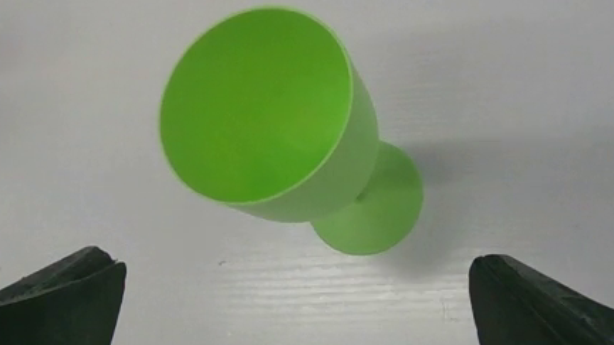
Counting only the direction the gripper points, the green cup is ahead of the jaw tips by 132 millimeters.
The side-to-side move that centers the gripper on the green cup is 14 millimeters to the left.
